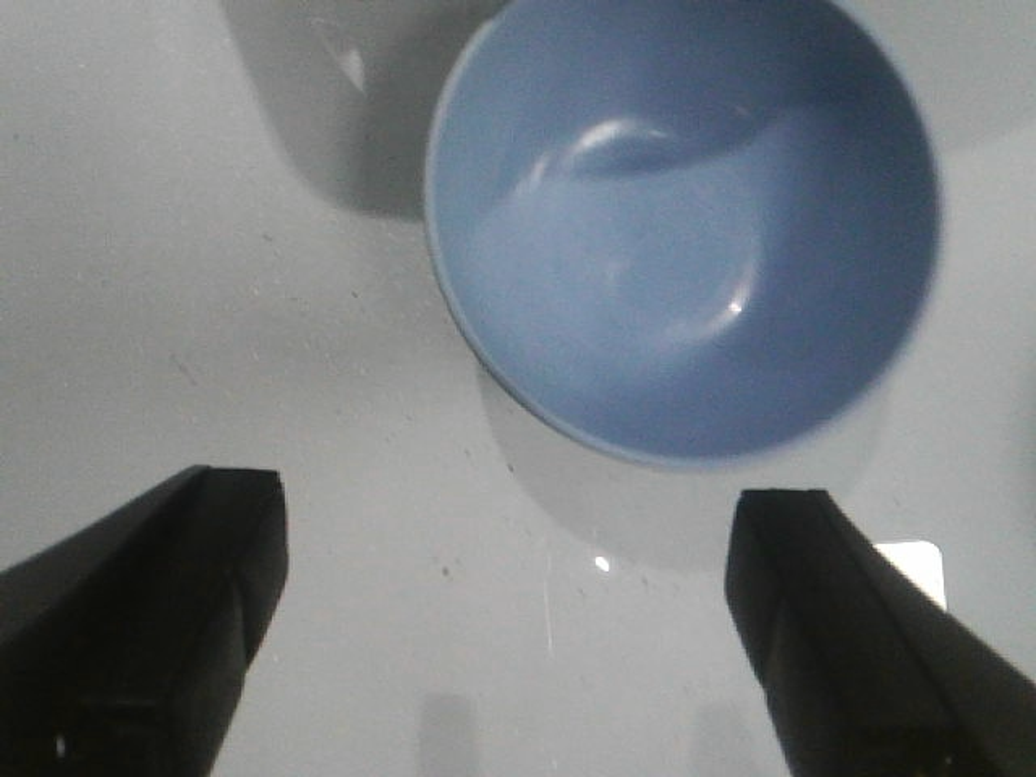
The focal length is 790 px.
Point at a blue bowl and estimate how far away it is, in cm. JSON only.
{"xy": [682, 195], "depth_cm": 25.6}
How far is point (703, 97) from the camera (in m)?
0.245
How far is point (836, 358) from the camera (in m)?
0.222
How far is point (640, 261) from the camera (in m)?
0.255
